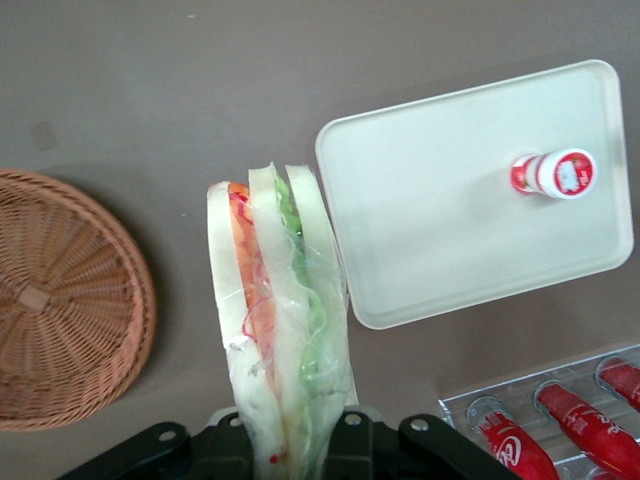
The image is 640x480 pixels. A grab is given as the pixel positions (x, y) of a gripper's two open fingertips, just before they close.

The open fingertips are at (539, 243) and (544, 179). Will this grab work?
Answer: No

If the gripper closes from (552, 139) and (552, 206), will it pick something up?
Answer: Yes

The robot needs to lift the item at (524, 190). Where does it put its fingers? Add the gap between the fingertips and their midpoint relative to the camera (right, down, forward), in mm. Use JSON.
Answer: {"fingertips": [[552, 206], [556, 140]], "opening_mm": 72, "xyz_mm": [258, -80, 430]}

